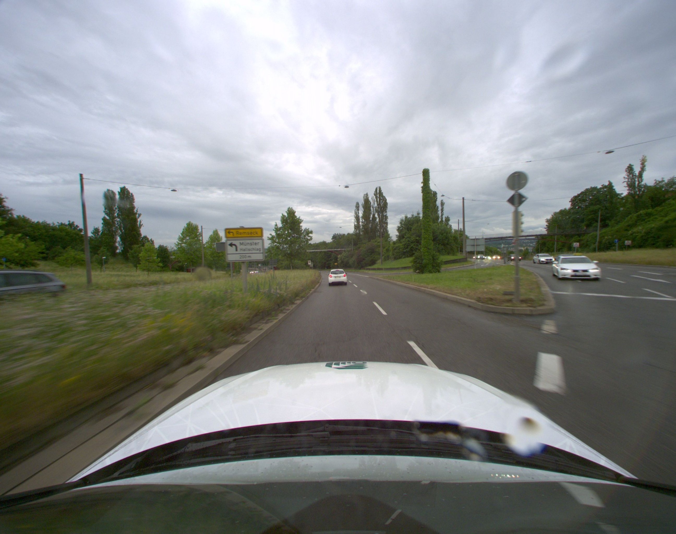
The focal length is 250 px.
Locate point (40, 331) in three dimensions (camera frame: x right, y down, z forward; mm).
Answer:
(-3818, 821, 3198)

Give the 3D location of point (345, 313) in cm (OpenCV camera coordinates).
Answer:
(11, 161, 864)

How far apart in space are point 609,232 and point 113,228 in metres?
140

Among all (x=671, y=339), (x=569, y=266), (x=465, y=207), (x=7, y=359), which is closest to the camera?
(x=7, y=359)

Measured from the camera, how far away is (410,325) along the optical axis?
21.7 ft

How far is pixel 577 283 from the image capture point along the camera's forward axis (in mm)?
12921

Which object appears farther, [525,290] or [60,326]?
[525,290]

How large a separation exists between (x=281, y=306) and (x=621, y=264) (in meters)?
33.9

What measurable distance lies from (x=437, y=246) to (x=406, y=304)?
4421cm

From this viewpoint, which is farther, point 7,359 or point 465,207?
point 465,207

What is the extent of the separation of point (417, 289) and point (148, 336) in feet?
46.6

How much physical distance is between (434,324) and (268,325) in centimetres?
435

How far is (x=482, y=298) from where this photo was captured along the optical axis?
9.34 meters

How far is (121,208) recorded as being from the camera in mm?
77606

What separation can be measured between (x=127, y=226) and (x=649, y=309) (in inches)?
3990

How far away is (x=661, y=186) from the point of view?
6795cm

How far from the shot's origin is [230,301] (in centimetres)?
638

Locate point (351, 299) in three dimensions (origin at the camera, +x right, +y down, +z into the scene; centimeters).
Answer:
(40, 163, 1207)

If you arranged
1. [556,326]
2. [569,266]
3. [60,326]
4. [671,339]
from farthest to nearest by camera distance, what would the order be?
[569,266] → [556,326] → [671,339] → [60,326]

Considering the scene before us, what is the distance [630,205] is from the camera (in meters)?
76.6

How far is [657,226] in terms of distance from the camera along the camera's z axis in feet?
156

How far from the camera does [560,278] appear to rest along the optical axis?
15.7m

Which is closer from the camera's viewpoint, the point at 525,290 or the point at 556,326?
the point at 556,326
